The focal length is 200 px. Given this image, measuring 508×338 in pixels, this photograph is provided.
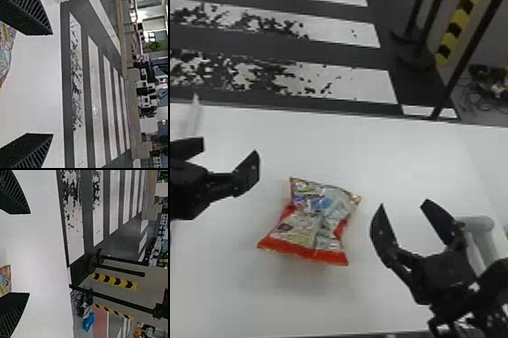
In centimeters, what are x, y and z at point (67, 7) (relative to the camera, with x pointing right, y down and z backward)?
(-21.1, -107.0, -286.3)

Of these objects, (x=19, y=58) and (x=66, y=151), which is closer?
(x=19, y=58)

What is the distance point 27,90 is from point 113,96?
174.09 inches

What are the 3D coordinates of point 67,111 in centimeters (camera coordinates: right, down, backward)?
(-17.6, 32.9, -242.6)

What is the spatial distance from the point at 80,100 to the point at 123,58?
4.33 meters

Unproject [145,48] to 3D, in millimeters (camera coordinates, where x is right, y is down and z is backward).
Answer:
(3826, -2197, -11883)

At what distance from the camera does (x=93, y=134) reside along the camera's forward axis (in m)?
3.12

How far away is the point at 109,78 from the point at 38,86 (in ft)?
13.48

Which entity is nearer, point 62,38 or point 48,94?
point 48,94

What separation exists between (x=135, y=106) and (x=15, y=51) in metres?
7.39

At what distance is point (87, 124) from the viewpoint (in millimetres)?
2935

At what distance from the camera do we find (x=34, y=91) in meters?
0.54

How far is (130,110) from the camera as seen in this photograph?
699.7 centimetres

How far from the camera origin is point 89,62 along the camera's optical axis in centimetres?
340.6

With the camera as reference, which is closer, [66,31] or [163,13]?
[66,31]

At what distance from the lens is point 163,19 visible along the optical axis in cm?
1150.0

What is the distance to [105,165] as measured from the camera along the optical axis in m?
3.48

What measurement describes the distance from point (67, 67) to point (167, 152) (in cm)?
1243.3

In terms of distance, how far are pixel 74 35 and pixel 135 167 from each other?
17.675 feet

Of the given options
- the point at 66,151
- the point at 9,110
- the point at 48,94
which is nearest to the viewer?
the point at 9,110

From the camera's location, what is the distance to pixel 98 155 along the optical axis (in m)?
3.21

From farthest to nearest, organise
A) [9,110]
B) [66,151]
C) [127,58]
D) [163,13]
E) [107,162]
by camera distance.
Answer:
1. [163,13]
2. [127,58]
3. [107,162]
4. [66,151]
5. [9,110]

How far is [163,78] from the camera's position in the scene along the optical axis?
38.593 feet
